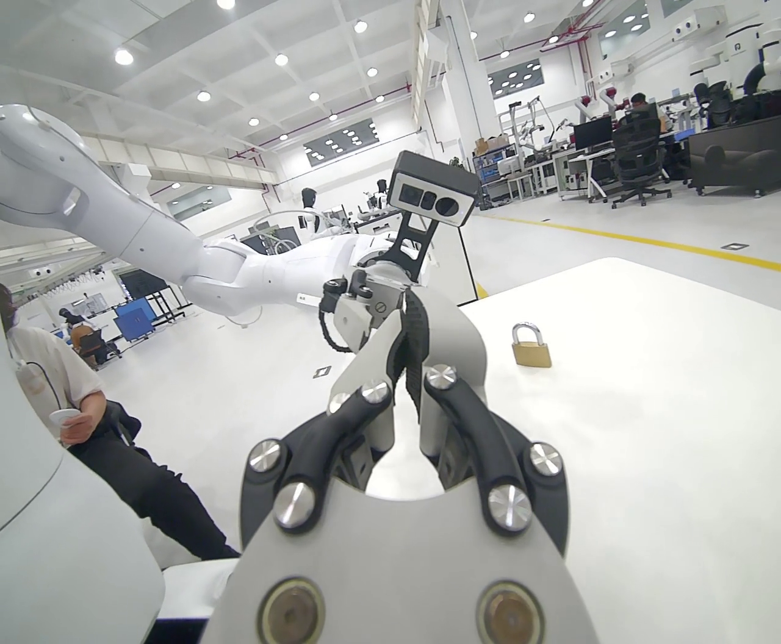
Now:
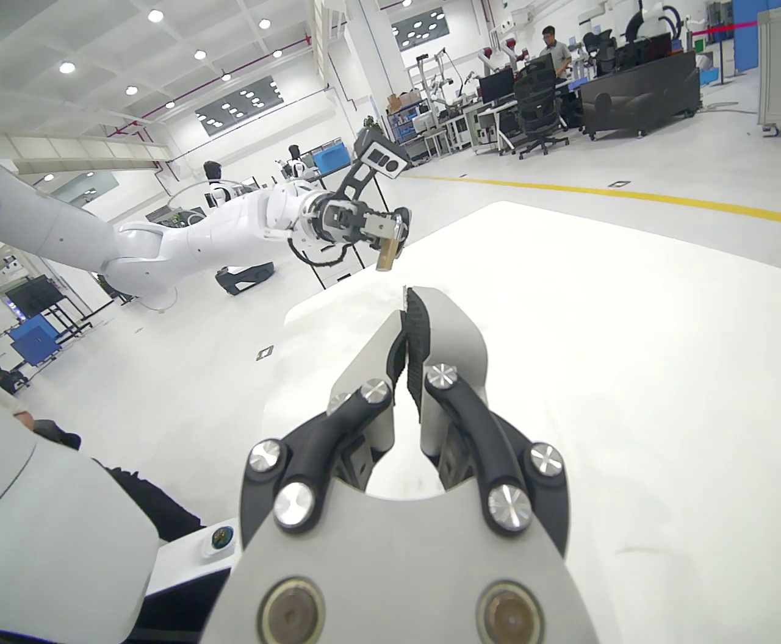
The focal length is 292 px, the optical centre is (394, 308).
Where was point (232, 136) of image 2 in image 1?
[331, 168]
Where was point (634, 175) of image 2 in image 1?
[752, 238]
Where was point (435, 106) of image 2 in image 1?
[523, 151]
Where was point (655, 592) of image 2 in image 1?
out of view
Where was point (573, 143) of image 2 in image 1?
[676, 195]
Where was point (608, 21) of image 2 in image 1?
[723, 72]
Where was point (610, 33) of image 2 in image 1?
[724, 85]
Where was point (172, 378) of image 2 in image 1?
[236, 379]
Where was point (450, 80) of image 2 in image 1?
[541, 127]
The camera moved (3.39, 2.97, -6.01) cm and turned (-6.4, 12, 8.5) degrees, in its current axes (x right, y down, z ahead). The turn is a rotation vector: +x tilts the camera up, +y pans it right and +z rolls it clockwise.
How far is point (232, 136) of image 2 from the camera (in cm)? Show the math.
In image 1: (331, 168)
Lens distortion: too large to triangulate
Depth by eye: about 593.4 cm
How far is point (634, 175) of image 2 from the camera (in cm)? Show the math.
In image 1: (752, 238)
Lens distortion: too large to triangulate
Depth by eye: about 228.8 cm
